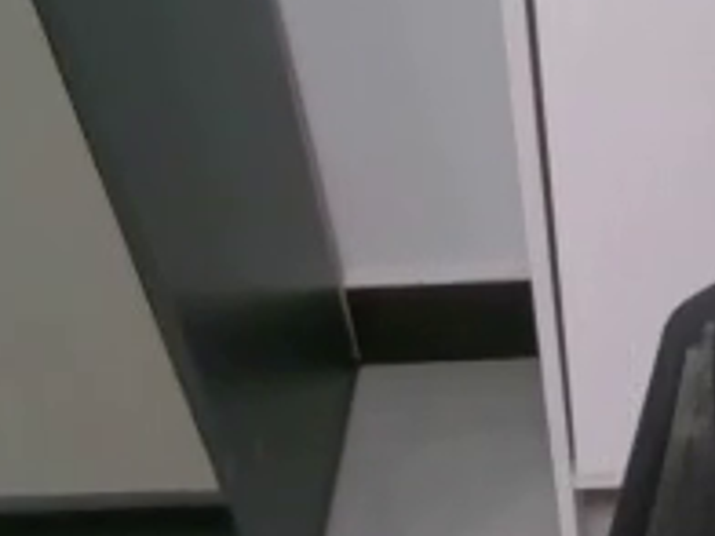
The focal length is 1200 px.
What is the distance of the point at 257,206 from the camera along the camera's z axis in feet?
2.014

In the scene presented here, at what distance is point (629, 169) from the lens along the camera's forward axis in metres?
0.423

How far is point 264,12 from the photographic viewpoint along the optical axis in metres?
0.636

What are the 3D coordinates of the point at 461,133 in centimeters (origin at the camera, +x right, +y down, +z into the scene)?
(6.1, -7.6, 69.0)

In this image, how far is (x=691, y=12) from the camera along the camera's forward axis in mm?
384

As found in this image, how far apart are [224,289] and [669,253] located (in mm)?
209

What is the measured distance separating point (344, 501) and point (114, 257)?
262mm

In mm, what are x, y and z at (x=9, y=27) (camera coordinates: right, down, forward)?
(-108, -77, 433)

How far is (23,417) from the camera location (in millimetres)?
549

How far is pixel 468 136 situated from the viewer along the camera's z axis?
0.691 metres

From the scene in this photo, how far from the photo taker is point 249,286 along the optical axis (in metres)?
0.592

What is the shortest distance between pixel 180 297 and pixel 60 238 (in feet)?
0.163

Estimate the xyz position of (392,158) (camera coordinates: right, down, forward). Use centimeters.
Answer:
(2.3, -6.2, 70.8)

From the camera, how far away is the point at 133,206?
0.473 m

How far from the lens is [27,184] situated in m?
0.472

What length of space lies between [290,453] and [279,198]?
13.1 cm
